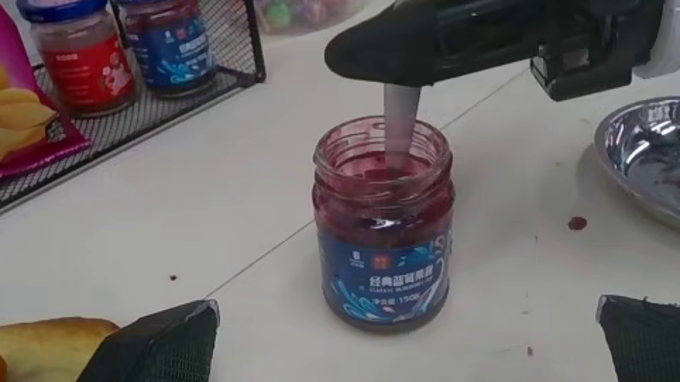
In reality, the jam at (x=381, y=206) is 2.0 in wide.
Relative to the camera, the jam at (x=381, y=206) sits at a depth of 7.9 in.
